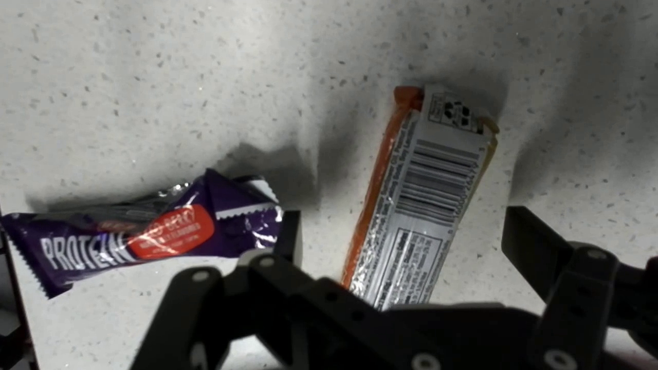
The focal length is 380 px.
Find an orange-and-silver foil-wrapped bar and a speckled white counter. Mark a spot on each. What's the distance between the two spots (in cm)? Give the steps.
Orange-and-silver foil-wrapped bar: pixel (421, 201), depth: about 15.2 cm
Speckled white counter: pixel (206, 57), depth: about 16.6 cm
Difference across the image: about 11.1 cm
Depth difference = 16.6 - 15.2 = 1.4 cm
Straight-line distance = sqrt(difference across the image^2 + depth difference^2) = sqrt(11.1^2 + 1.4^2) = 11.2 cm
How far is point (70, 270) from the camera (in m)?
0.180
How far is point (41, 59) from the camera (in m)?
0.173
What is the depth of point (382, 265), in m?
0.163
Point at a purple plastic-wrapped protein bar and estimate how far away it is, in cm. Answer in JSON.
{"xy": [154, 236], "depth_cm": 15.8}
